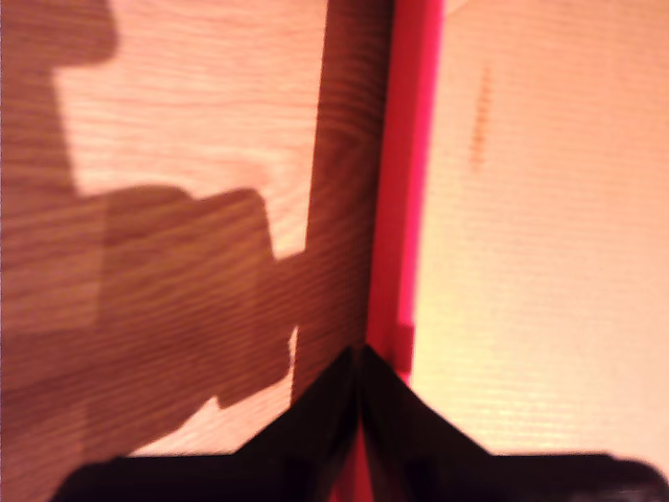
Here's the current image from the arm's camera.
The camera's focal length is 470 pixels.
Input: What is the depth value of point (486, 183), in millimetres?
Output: 205
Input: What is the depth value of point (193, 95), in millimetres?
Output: 146
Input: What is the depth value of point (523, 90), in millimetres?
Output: 210
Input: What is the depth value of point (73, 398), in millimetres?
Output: 132
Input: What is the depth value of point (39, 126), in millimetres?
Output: 124
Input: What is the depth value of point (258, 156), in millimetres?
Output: 158
